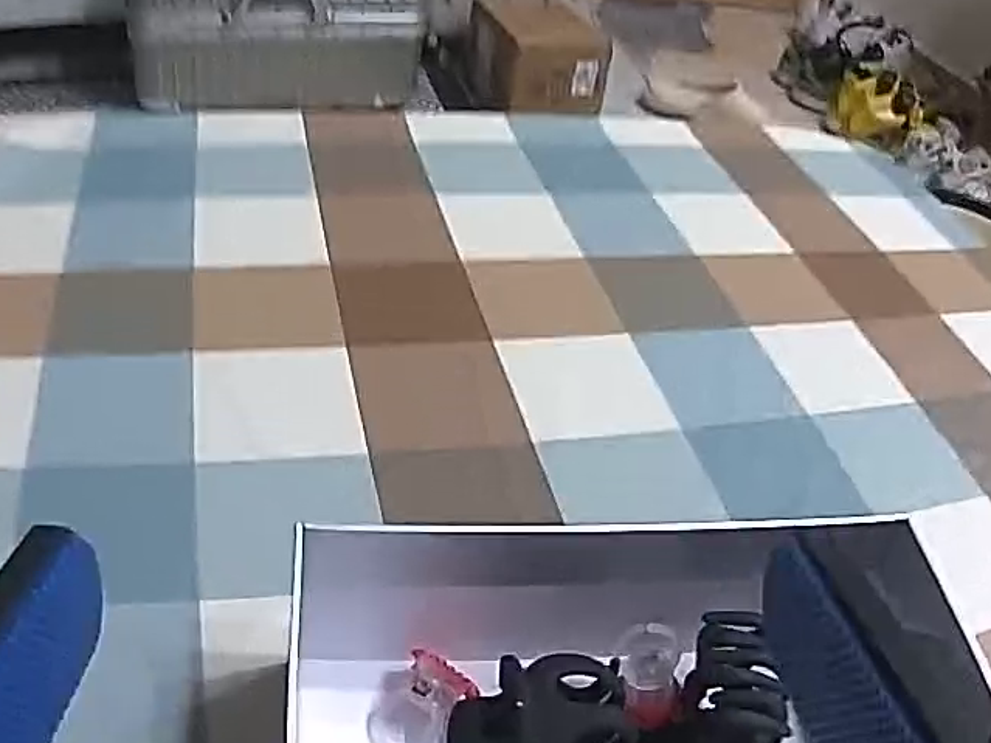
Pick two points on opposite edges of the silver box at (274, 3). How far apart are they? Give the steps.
Physical size ~ 46.5 cm
Edge pixels: (129, 3), (425, 3)
Size in the image = 425 - 129 = 296 px
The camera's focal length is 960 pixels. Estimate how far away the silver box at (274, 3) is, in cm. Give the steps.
Depth = focal length * physical size / size in the image = 960 * 46.5 / 296 = 150.8 cm
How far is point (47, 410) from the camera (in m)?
0.35
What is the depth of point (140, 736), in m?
0.24
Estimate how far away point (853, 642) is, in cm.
8.6
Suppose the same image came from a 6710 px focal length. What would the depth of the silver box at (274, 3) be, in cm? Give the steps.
Depth = focal length * physical size / size in the image = 6710 * 46.5 / 296 = 1054.1 cm
